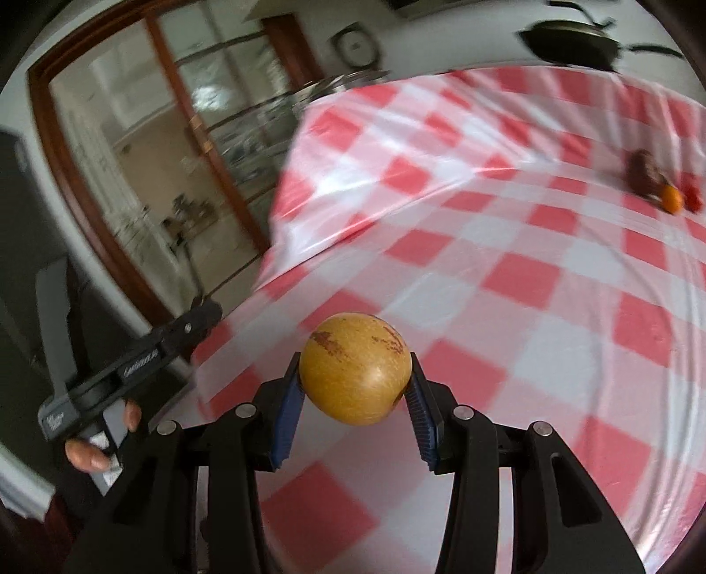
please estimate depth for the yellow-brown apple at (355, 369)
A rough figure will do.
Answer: ~92 mm.
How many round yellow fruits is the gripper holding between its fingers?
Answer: One
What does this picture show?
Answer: A black two-fingered gripper holds a round yellow fruit with brown marks in front of a red and white checked cloth, with a hand holding another device at the left and a wood-framed glass door behind.
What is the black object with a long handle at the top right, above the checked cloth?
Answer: A pan
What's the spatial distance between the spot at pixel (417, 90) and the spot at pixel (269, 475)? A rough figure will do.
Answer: ~496 mm.
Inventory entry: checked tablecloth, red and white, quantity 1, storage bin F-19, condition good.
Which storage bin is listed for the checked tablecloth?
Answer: F-19
